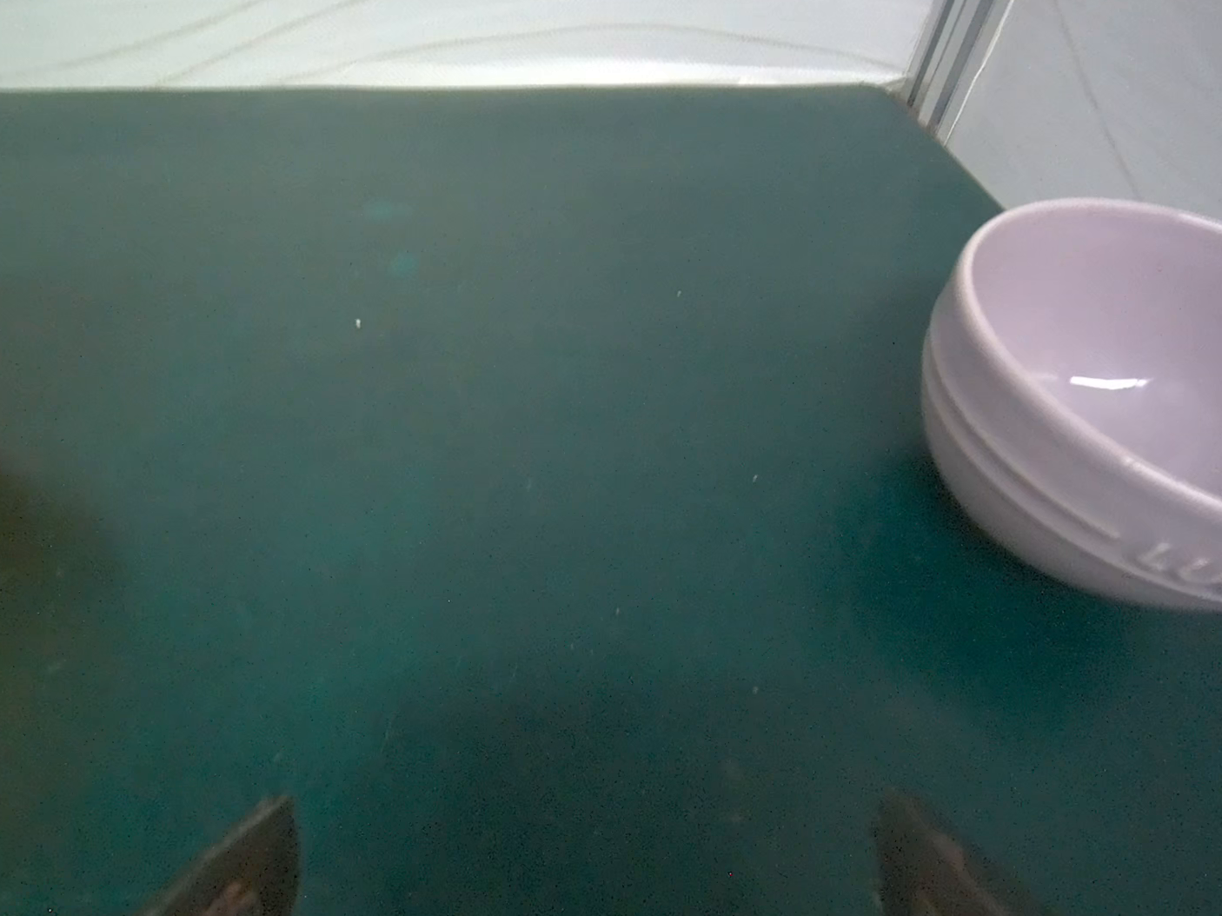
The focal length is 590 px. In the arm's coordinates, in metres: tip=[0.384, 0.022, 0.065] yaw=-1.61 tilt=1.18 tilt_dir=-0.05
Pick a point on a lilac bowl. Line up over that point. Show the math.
Lilac bowl: at (1158, 366)
Where the gripper would land: (562, 895)
Gap right in the picture ≈ 0.184 m
Gap up in the picture ≈ 0.127 m
Picture right, in the arm's axes = (cos(yaw), sin(yaw)) = (cos(-1.61), sin(-1.61)) = (-0.039, -0.999)
Picture up, in the arm's axes = (-sin(yaw), cos(yaw)) = (0.999, -0.039)
Move = gap right * picture right + gap up * picture up = 0.184 * (-0.039, -0.999) + 0.127 * (0.999, -0.039) = (0.120, -0.189) m
Goal = tip + move = (0.384, 0.022) + (0.120, -0.189) = (0.504, -0.167) m
Length of the move = sqrt(0.120^2 + (-0.189)^2) = 0.224 m
Lined up before the move (within 0.02 m)? 0.224 >= 0.02, so no
